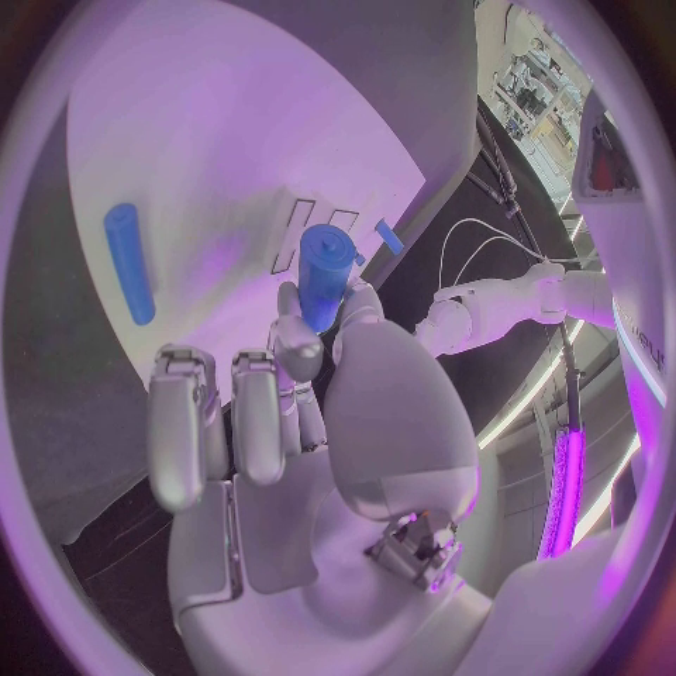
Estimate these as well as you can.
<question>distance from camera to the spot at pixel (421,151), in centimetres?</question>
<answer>roughly 18.3 cm</answer>
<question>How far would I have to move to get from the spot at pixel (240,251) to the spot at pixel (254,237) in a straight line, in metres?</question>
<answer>roughly 0.012 m</answer>
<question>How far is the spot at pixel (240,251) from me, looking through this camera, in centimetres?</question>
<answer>roughly 11.6 cm</answer>
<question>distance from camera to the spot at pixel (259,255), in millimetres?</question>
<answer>roughly 134 mm</answer>
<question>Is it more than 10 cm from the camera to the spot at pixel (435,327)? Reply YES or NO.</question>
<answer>YES</answer>
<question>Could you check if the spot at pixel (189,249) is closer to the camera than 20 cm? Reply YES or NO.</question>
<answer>YES</answer>
